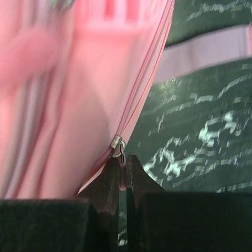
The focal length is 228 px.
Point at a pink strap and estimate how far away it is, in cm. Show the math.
Location: (214, 47)
Opposite edges: (203, 34), (212, 66)
Apparent size = √((212 − 203)² + (66 − 34)²) = 33 px
Physical size ≈ 3.0 cm
Depth = focal length × physical size ÷ apparent size = 228 × 3.0 ÷ 33 = 20.7 cm
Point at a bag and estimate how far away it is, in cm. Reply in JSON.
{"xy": [35, 105], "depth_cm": 17.6}
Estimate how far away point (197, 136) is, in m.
0.247
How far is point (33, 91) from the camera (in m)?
0.177
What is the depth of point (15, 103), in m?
0.181
